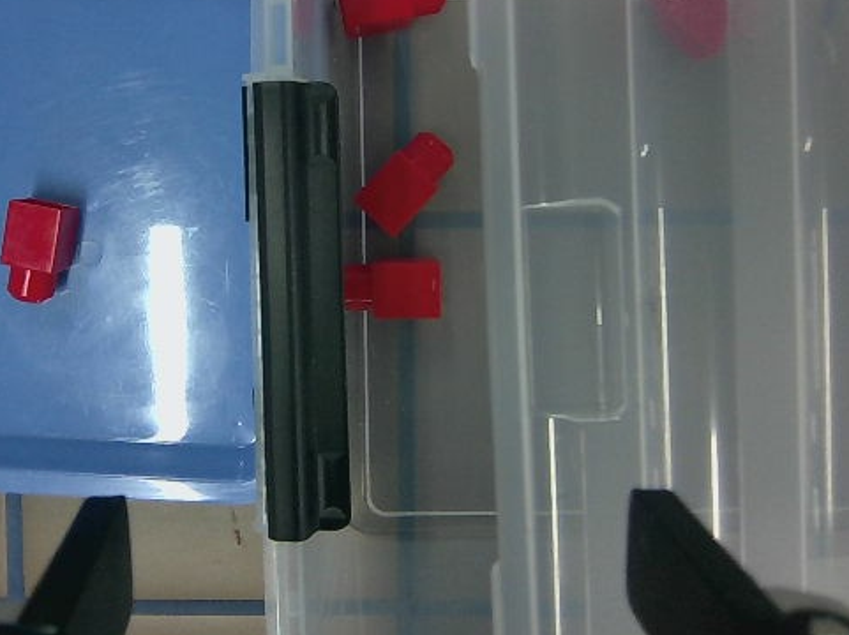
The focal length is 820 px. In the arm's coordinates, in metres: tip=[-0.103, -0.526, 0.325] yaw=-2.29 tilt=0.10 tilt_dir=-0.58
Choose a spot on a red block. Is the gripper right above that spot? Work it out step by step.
Red block: pixel (41, 230)
Where the gripper would land: (352, 361)
Gap right in the image ≈ -0.170 m
Gap up in the image ≈ 0.050 m
Image right, in the arm's axes = (cos(yaw), sin(yaw)) = (cos(-2.29), sin(-2.29)) = (-0.659, -0.752)
Image up, in the arm's axes = (-sin(yaw), cos(yaw)) = (0.752, -0.659)
Move = gap right * image right + gap up * image up = -0.170 * (-0.659, -0.752) + 0.050 * (0.752, -0.659) = (0.150, 0.095) m
Target = tip + move = (-0.103, -0.526) + (0.150, 0.095) = (0.047, -0.431) m
Distance to move = sqrt(0.150^2 + 0.095^2) = 0.178 m
Lined up (within 0.02 m)? 0.178 >= 0.02, so no
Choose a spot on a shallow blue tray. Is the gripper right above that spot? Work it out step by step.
Shallow blue tray: pixel (48, 53)
Where the gripper would land: (352, 361)
Gap right in the image ≈ -0.173 m
Gap up in the image ≈ 0.153 m
Image right, in the arm's axes = (cos(yaw), sin(yaw)) = (cos(-2.29), sin(-2.29)) = (-0.659, -0.752)
Image up, in the arm's axes = (-sin(yaw), cos(yaw)) = (0.752, -0.659)
Move = gap right * image right + gap up * image up = -0.173 * (-0.659, -0.752) + 0.153 * (0.752, -0.659) = (0.229, 0.029) m
Target = tip + move = (-0.103, -0.526) + (0.229, 0.029) = (0.126, -0.497) m
Distance to move = sqrt(0.229^2 + 0.029^2) = 0.231 m
Lined up (within 0.02 m)? 0.231 >= 0.02, so no
